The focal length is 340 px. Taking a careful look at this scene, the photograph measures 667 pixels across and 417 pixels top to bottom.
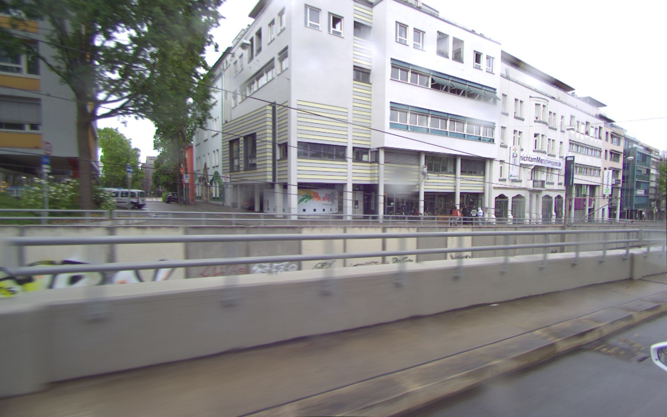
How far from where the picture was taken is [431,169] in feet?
106

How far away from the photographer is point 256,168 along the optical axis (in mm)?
28216

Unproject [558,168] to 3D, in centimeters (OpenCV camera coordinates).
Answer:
(3125, -581, 4809)

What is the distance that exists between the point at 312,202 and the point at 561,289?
78.4 ft

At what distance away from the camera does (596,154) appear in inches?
2286

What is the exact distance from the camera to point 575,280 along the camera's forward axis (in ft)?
20.3

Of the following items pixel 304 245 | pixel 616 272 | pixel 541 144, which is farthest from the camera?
pixel 541 144

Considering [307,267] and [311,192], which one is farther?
[311,192]

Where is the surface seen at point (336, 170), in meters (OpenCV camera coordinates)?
(0.07, -3.11, 27.32)

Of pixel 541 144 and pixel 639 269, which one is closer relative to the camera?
pixel 639 269

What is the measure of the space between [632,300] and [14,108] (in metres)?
29.7

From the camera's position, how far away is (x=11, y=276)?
8.73 metres

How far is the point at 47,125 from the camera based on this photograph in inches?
834

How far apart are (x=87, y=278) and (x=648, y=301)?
12485mm

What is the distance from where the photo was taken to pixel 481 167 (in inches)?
1436

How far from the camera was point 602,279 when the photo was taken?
661 cm

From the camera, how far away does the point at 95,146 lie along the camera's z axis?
36.5 metres

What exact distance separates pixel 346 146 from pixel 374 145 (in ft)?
8.21

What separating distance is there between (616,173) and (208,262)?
8145cm

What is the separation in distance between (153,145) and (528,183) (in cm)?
6916

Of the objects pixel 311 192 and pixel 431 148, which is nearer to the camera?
pixel 311 192

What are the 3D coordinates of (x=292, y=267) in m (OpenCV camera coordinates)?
(-1.59, 2.00, 12.57)

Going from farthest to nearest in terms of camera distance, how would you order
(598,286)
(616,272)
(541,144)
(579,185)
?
(579,185)
(541,144)
(616,272)
(598,286)
